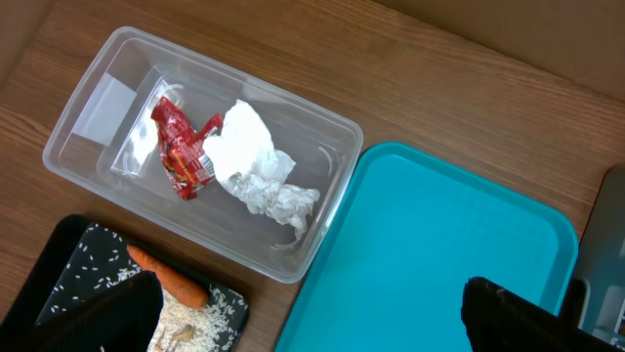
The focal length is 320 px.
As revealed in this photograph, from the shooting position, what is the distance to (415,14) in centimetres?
46.8

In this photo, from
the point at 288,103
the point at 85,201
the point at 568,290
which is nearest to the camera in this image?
the point at 288,103

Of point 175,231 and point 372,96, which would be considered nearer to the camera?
point 175,231

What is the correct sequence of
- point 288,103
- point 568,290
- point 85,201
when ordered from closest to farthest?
point 288,103 < point 568,290 < point 85,201

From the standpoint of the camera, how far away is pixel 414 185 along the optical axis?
43.3 centimetres

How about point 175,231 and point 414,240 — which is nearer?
point 175,231

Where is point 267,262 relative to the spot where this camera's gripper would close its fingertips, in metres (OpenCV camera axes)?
(-0.061, 0.078, 0.322)

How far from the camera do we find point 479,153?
44.1 centimetres

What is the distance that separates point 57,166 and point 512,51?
1.969ft

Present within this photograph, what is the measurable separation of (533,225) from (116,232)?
0.57 m

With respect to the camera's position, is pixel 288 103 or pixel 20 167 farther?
pixel 20 167

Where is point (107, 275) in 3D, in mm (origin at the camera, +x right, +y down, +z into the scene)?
(-280, 133, 427)

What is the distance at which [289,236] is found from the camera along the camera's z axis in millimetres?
423

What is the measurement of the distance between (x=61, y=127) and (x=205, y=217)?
0.19 metres

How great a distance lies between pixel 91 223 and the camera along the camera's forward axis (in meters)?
0.43

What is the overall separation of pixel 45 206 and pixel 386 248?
1.572ft

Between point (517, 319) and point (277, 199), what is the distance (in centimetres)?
34.5

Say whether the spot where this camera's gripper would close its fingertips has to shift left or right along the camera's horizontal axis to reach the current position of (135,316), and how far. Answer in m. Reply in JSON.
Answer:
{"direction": "left", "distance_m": 0.046}

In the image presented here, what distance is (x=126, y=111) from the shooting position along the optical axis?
434mm

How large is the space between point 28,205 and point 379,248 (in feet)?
1.62

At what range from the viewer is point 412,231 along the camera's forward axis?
0.42 meters

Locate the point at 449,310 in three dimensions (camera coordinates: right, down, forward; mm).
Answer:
(176, 173, 409)

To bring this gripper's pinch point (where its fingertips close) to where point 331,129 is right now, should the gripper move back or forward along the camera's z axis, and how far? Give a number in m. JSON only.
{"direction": "forward", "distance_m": 0.289}

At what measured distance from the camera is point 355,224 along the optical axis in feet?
1.40

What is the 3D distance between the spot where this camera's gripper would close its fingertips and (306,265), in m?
0.28

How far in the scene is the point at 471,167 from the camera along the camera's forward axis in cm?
43.8

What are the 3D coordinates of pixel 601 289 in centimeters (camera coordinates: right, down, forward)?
(33.7, 13.2, 36.9)
